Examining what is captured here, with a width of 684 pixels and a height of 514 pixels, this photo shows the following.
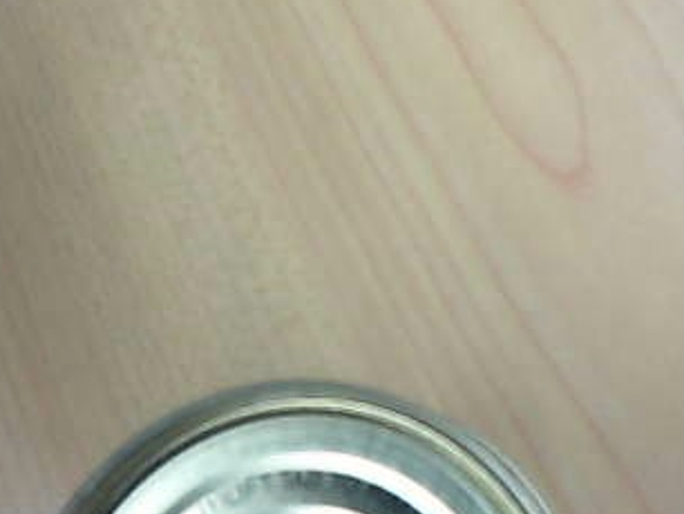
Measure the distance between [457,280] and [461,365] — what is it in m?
0.01

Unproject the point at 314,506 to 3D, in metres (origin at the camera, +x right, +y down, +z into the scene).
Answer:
(-0.003, 0.023, 0.096)

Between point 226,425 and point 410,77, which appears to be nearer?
point 226,425

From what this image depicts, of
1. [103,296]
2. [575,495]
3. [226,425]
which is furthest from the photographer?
[103,296]

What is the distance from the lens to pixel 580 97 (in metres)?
0.18

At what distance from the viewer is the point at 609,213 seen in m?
0.17

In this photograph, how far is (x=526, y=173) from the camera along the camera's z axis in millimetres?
179

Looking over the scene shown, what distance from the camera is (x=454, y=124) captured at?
0.600ft

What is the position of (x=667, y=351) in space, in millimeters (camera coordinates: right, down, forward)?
(54, 16, 168)

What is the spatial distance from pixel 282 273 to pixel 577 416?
0.06 m

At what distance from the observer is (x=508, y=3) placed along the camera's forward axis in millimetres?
187

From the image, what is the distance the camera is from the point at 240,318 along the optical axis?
0.18 meters

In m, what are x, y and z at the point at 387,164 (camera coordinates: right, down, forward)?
(0.008, -0.017, 0.183)

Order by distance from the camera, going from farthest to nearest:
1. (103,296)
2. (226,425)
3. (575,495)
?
(103,296) > (575,495) > (226,425)

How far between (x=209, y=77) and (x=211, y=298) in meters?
0.04

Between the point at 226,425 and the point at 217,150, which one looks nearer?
the point at 226,425

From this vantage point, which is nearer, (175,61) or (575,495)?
(575,495)

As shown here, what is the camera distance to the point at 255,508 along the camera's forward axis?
97mm

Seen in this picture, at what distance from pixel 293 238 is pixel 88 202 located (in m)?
0.04

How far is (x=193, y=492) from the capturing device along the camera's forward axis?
9.8 centimetres

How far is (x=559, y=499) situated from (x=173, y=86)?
0.335ft

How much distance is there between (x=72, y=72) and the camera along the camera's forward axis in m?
0.20
